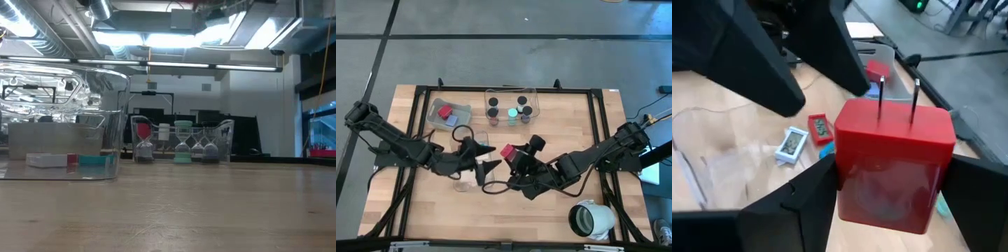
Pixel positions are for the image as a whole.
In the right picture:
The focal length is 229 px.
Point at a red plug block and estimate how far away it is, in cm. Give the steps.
Pixel: (894, 162)
Edge pixels: (834, 142), (947, 164)
Size in pixels = √((947 - 834)² + (164 - 142)²) = 115 px
True size ≈ 4.4 cm
Distance from the camera = focal length · true size / size in pixels = 229 · 4.4 / 115 = 8.8 cm
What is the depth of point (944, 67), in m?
2.596
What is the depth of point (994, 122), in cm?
219.9
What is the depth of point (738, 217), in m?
0.036
